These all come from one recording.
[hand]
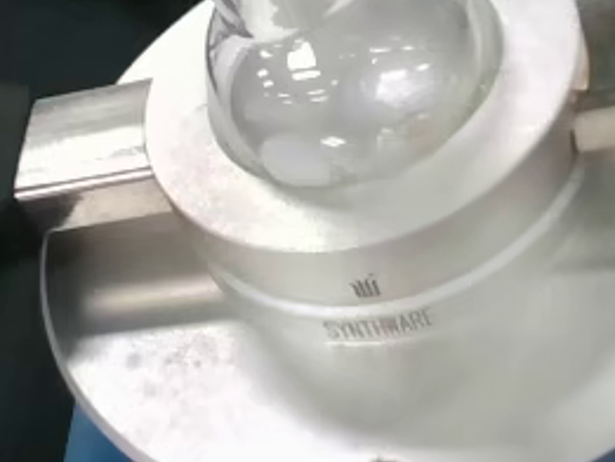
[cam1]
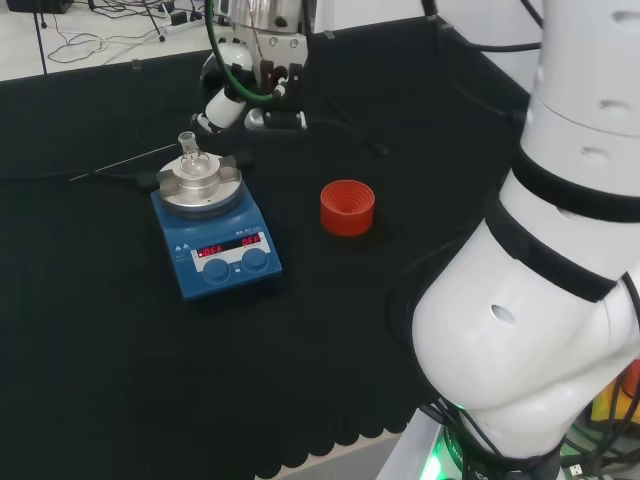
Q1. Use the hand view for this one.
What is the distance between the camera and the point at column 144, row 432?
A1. Looks like 26.8 centimetres.

